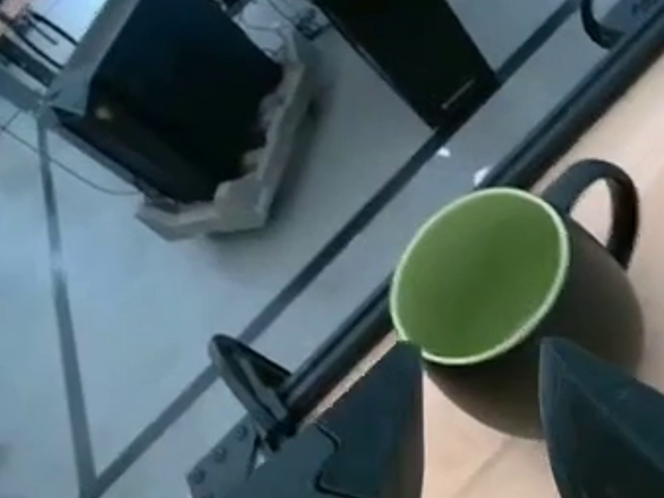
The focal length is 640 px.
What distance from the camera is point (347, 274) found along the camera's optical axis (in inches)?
70.05

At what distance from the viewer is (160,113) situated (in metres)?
2.02

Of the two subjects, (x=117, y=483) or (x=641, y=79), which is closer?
(x=641, y=79)

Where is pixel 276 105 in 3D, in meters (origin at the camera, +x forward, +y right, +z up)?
(2.264, -0.183, 0.500)

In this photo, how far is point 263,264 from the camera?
203.6 cm

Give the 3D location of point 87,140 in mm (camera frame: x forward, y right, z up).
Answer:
(1963, -702, 316)

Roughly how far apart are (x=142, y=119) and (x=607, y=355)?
188.6 centimetres

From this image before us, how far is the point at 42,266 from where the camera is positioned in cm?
307.5

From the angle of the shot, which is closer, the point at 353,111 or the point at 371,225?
the point at 371,225

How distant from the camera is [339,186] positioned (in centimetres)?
200.7

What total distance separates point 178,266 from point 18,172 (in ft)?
7.24

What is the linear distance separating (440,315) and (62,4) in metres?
3.21

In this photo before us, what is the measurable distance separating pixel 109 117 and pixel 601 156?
1728mm

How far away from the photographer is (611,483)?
0.07 metres

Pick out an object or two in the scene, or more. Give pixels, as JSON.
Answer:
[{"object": "green mug", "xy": [523, 306]}]

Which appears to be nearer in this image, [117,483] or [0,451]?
[117,483]

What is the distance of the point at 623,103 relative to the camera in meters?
0.39

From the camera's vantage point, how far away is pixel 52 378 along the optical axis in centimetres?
247.6
